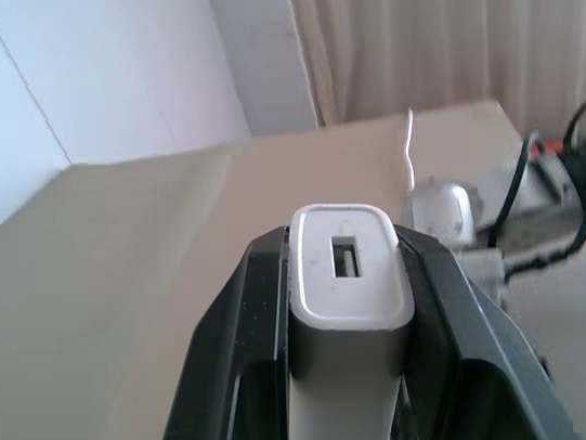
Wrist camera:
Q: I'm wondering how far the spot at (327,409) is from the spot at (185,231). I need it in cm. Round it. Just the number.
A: 50
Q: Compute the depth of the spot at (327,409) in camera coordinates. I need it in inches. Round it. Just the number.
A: 3
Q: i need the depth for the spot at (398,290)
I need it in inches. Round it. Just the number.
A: 3
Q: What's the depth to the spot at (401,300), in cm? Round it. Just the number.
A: 7
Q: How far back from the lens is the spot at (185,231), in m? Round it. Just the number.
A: 0.56
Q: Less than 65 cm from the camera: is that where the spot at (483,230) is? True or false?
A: true
